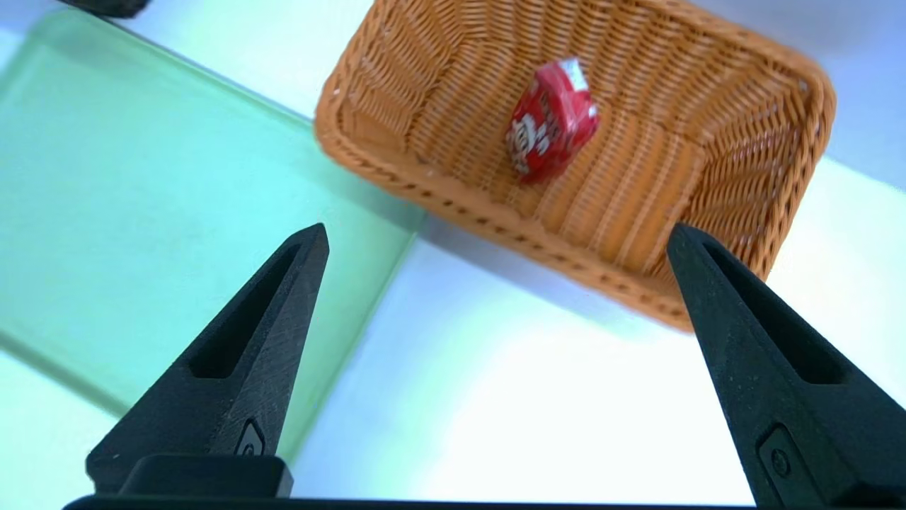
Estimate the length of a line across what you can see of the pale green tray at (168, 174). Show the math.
Physical size ≈ 27.3 cm
Edges: (86, 397), (240, 89)
Size in pixels = √((240 − 86)² + (397 − 89)²) = 344 px
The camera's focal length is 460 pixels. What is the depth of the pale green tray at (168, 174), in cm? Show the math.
Distance from the camera = focal length × physical size ÷ size in pixels = 460 × 27.3 ÷ 344 = 36.5 cm
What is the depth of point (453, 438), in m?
0.342
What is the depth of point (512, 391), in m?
0.347
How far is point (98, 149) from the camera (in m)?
0.385
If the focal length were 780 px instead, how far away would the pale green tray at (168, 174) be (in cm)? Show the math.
Distance from the camera = focal length × physical size ÷ size in pixels = 780 × 27.3 ÷ 344 = 61.9 cm
